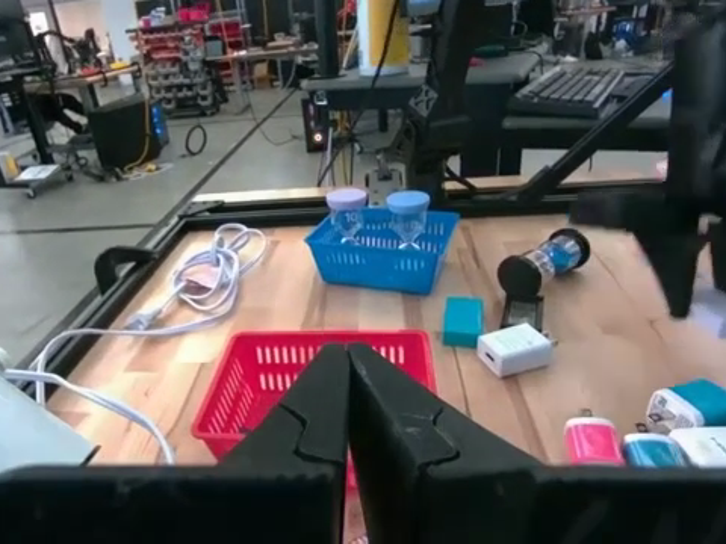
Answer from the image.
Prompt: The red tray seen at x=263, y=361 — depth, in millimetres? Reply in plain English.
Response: In camera coordinates, the red tray seen at x=263, y=361 has a depth of 398 mm.

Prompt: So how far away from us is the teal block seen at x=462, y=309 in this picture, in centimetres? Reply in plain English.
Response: The teal block seen at x=462, y=309 has a depth from the camera of 46.7 cm.

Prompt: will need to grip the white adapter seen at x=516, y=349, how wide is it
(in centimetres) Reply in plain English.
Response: The breadth of the white adapter seen at x=516, y=349 is about 3.7 cm.

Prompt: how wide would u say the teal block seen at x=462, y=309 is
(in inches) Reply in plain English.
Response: Edge to edge, the teal block seen at x=462, y=309 spans 1.4 in.

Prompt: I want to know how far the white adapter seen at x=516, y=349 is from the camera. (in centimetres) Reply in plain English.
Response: The estimated depth of the white adapter seen at x=516, y=349 from the camera is 39.5 cm.

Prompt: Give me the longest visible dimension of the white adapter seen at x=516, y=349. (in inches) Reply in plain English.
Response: End to end, the white adapter seen at x=516, y=349 spans about 2.2 in.

